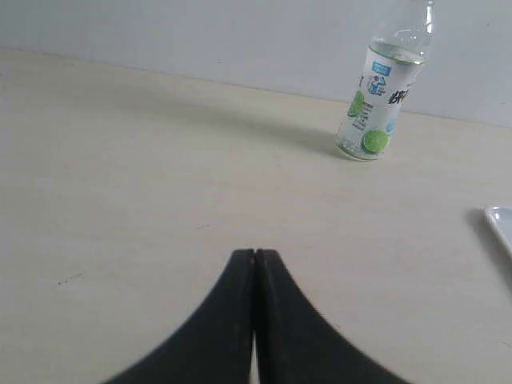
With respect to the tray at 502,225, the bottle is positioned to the left in the frame.
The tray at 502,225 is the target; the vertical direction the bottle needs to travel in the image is down.
